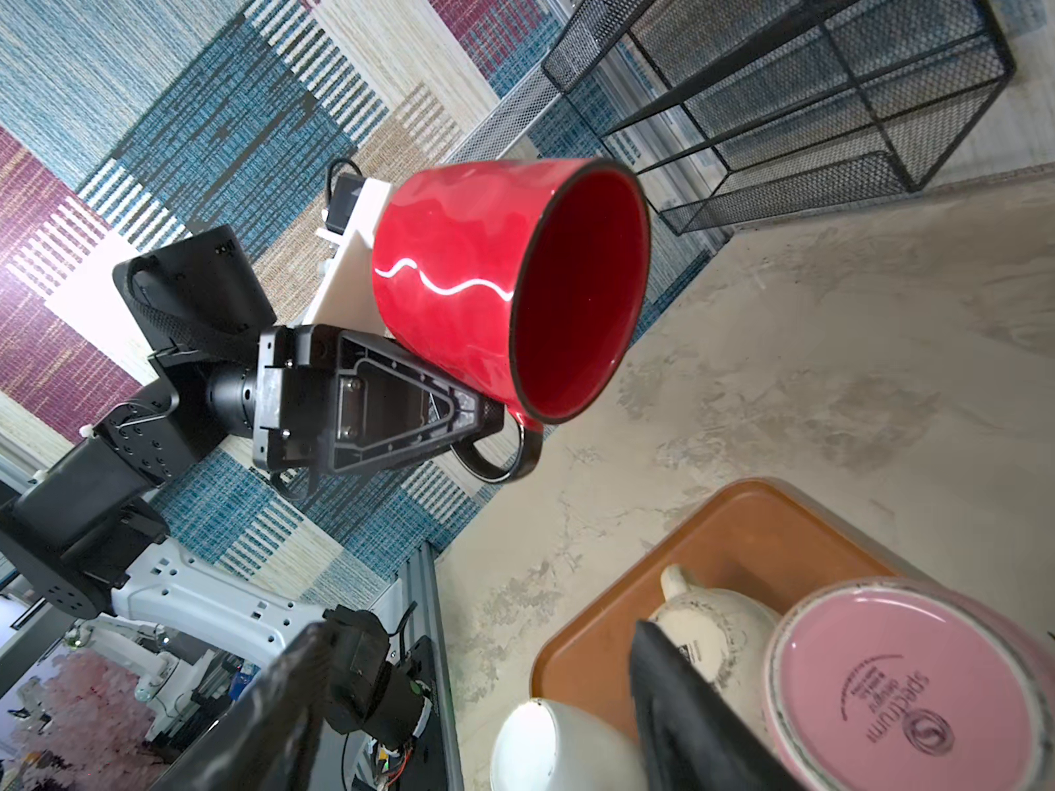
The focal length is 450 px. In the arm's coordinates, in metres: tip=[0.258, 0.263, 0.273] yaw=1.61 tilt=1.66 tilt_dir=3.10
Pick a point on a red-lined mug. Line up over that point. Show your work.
Red-lined mug: pixel (512, 248)
Where the gripper would land: below the image
Gap right in the image ~ 0.056 m
Gap up in the image ~ 0.068 m
Image right, in the arm's axes = (cos(yaw), sin(yaw)) = (cos(1.61), sin(1.61)) = (-0.039, 0.999)
Image up, in the arm's axes = (-sin(yaw), cos(yaw)) = (-0.999, -0.039)
Move = gap right * image right + gap up * image up = 0.056 * (-0.039, 0.999) + 0.068 * (-0.999, -0.039) = (-0.070, 0.053) m
Goal = tip + move = (0.258, 0.263) + (-0.070, 0.053) = (0.188, 0.316) m
Length of the move = sqrt((-0.070)**2 + 0.053**2) = 0.088 m
Lined up before moving (within 0.02 m)? 0.088 >= 0.02, so no
